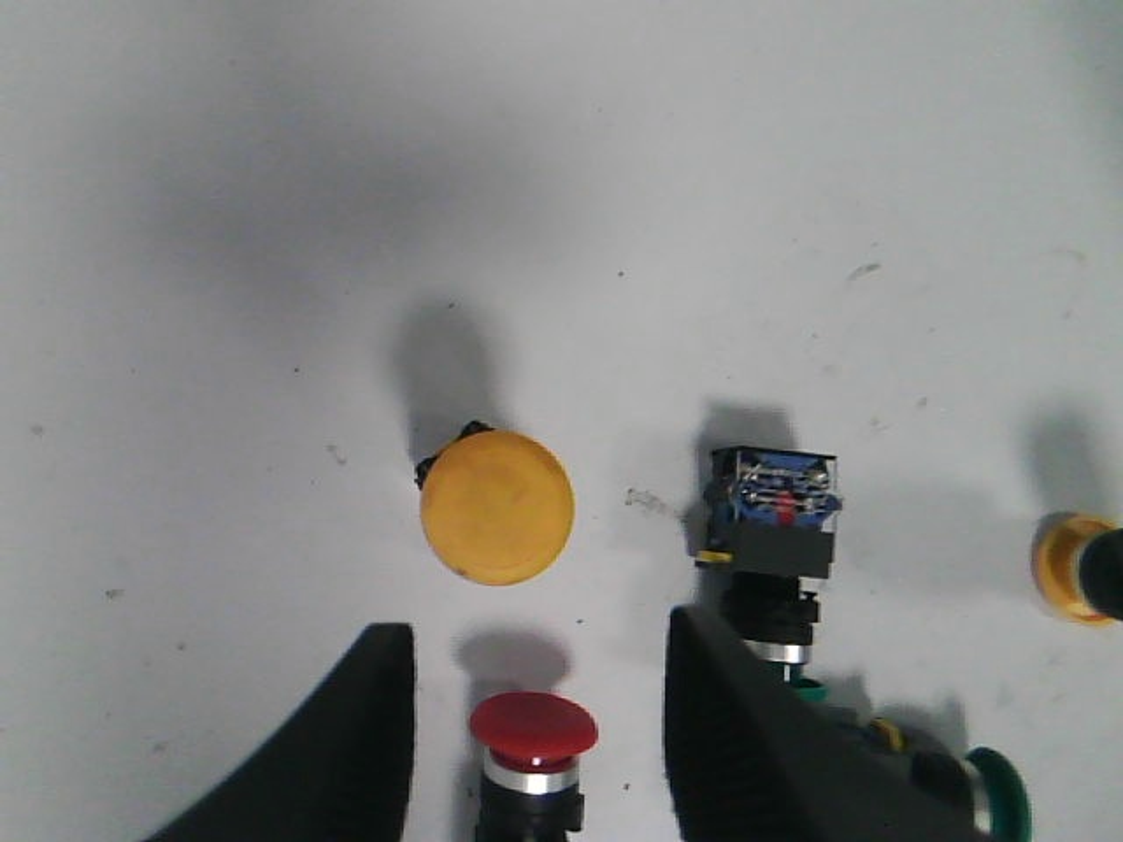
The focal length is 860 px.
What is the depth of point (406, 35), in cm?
28.5
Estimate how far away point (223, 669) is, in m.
0.269
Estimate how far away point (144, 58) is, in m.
0.269
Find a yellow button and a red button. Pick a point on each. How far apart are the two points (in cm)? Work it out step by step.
Yellow button: pixel (497, 507), depth ~ 21.2 cm
Red button: pixel (532, 730), depth ~ 25.7 cm
Offset in the image plane ~ 7.3 cm
Depth offset = 25.7 - 21.2 = 4.5 cm
Distance = sqrt(offset in the image plane**2 + depth offset**2) = sqrt(7.3**2 + 4.5**2) = 8.6 cm
